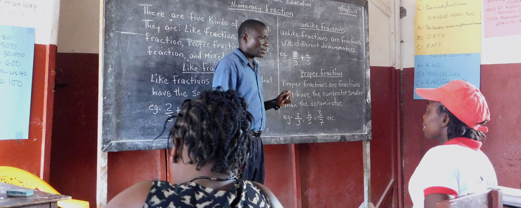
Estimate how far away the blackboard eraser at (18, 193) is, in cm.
152.5
